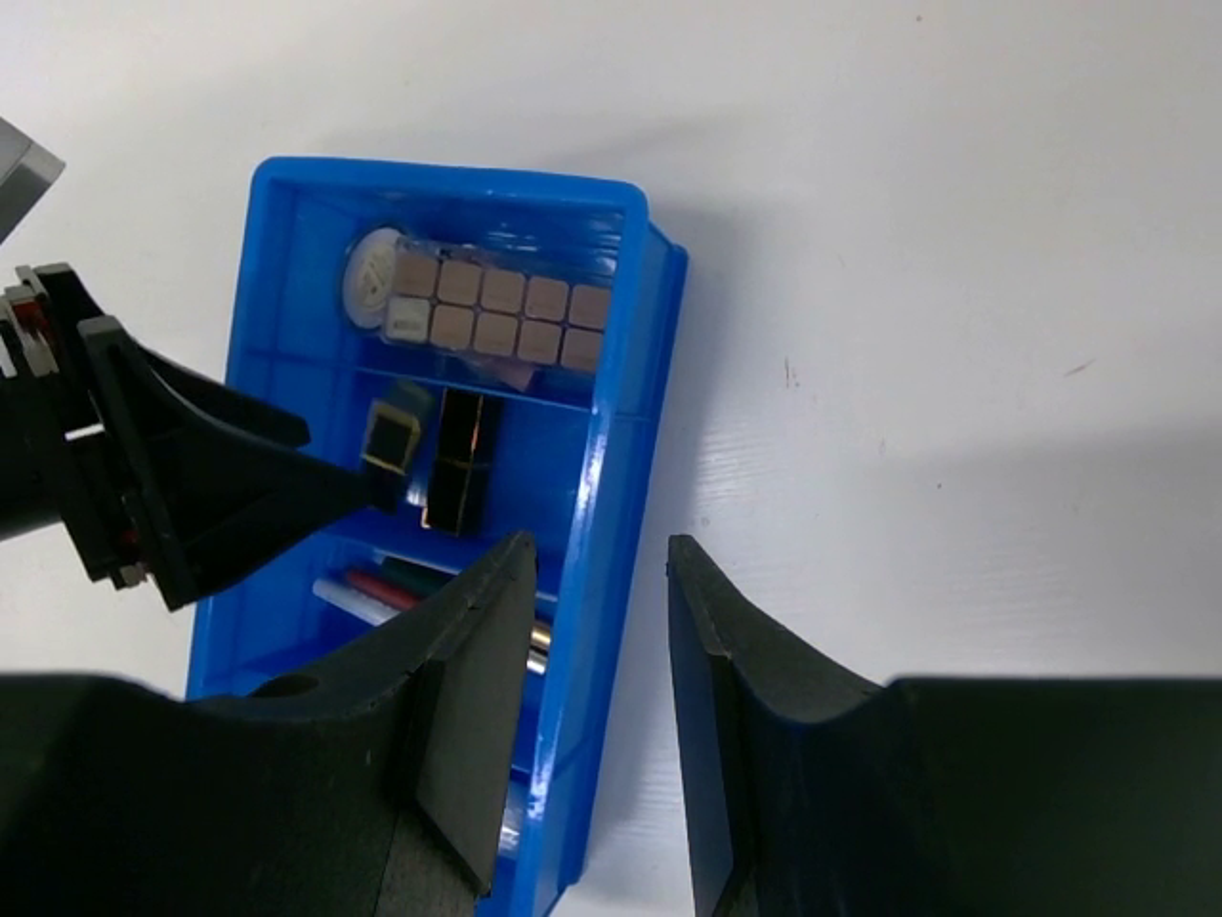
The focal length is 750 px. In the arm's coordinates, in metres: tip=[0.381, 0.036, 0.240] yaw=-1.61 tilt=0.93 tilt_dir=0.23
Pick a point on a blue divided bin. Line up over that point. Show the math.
Blue divided bin: at (604, 425)
Going straight down, the gripper lands at: (773, 500)
Error right in the picture: about -0.053 m
Error up in the picture: about 0.032 m
Picture right, in the arm's axes = (cos(yaw), sin(yaw)) = (cos(-1.61), sin(-1.61)) = (-0.039, -0.999)
Picture up, in the arm's axes = (-sin(yaw), cos(yaw)) = (0.999, -0.039)
Move = error right * picture right + error up * picture up = -0.053 * (-0.039, -0.999) + 0.032 * (0.999, -0.039) = (0.034, 0.052) m
New position = tip + move = (0.381, 0.036) + (0.034, 0.052) = (0.415, 0.088) m
Distance to move = sqrt(0.034^2 + 0.052^2) = 0.062 m
Lined up already (within 0.02 m)? 0.062 >= 0.02, so no
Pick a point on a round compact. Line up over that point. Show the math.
Round compact: at (371, 262)
Going straight down, the gripper lands at: (773, 500)
Error right in the picture: about -0.199 m
Error up in the picture: about 0.119 m
Picture right, in the arm's axes = (cos(yaw), sin(yaw)) = (cos(-1.61), sin(-1.61)) = (-0.039, -0.999)
Picture up, in the arm's axes = (-sin(yaw), cos(yaw)) = (0.999, -0.039)
Move = error right * picture right + error up * picture up = -0.199 * (-0.039, -0.999) + 0.119 * (0.999, -0.039) = (0.127, 0.194) m
New position = tip + move = (0.381, 0.036) + (0.127, 0.194) = (0.508, 0.230) m
Distance to move = sqrt(0.127^2 + 0.194^2) = 0.232 m
Lined up already (within 0.02 m)? 0.232 >= 0.02, so no
